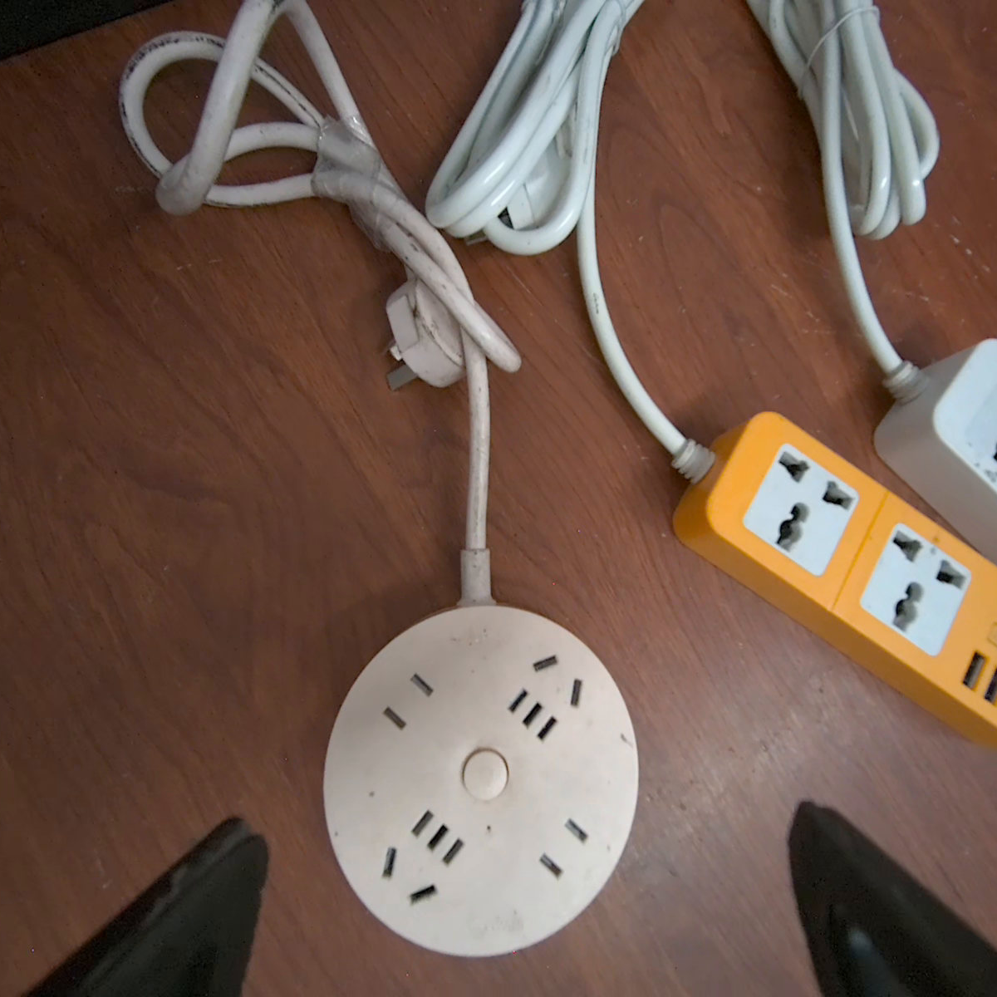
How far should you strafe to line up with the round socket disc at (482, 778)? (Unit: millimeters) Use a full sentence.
The side-to-side move that centers the gripper on the round socket disc at (482, 778) is 17 mm to the left.
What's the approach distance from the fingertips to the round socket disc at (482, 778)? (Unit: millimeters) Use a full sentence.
Along the tool axis, the round socket disc at (482, 778) sits beyond the tool tip by 60 mm.
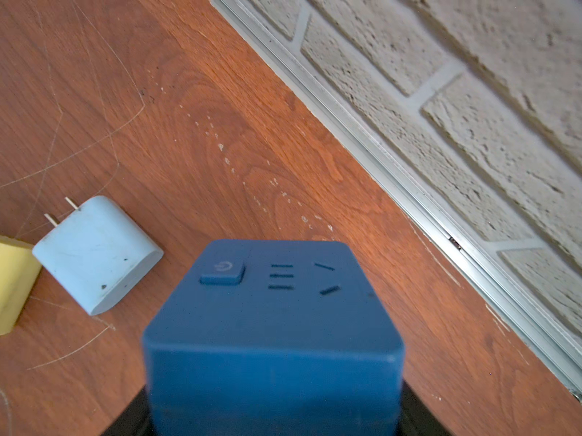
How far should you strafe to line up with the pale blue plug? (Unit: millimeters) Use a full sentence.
The side-to-side move that centers the gripper on the pale blue plug is 94 mm to the left.
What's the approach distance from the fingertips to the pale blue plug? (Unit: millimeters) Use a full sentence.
Along the tool axis, the pale blue plug sits beyond the tool tip by 41 mm.
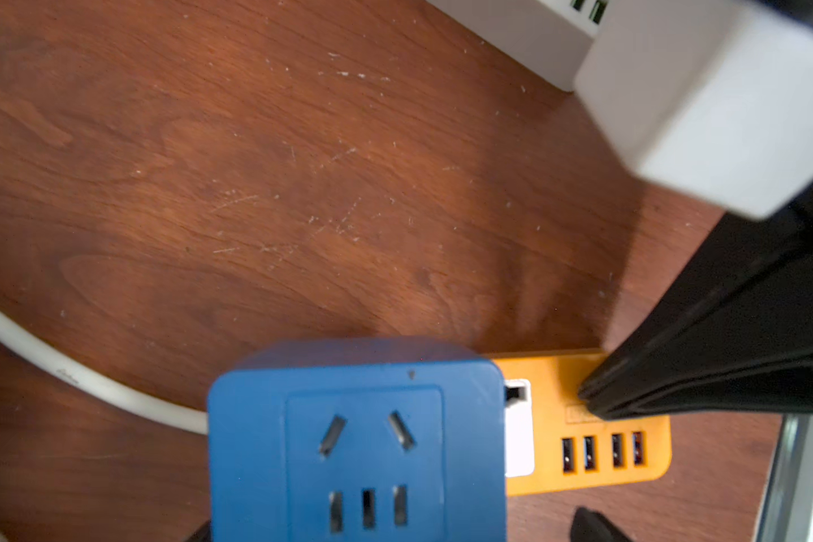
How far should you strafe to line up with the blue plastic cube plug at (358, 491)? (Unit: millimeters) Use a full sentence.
The side-to-side move that centers the gripper on the blue plastic cube plug at (358, 491) is 11 mm to the left.
